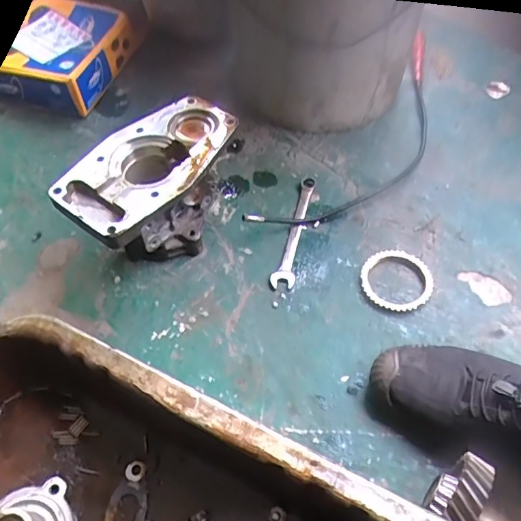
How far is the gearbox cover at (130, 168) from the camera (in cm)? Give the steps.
Endpoints: (49, 196), (237, 119)
Physical size ≈ 23.1 cm
Size in pixels = √((237 − 49)² + (196 − 119)²) = 203 px
Focal length ≈ 500 px
Depth = focal length × physical size ÷ size in pixels = 500 × 23.1 ÷ 203 = 56.9 cm
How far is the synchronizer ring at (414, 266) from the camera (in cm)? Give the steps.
Endpoints: (360, 281), (433, 281)
Physical size ≈ 8.3 cm
Size in pixels = 433 − 360 = 73 px
Depth = focal length × physical size ÷ size in pixels = 500 × 8.3 ÷ 73 = 56.8 cm
